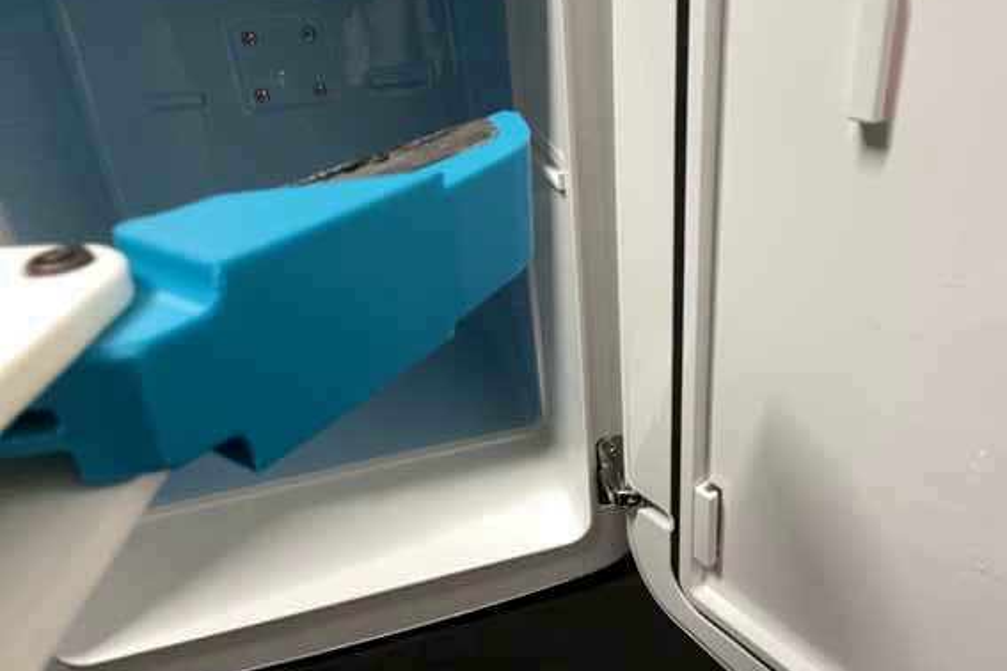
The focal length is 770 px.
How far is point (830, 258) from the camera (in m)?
0.209
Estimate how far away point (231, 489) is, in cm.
37.4
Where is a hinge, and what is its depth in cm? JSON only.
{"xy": [613, 489], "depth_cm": 31.7}
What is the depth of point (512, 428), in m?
0.400
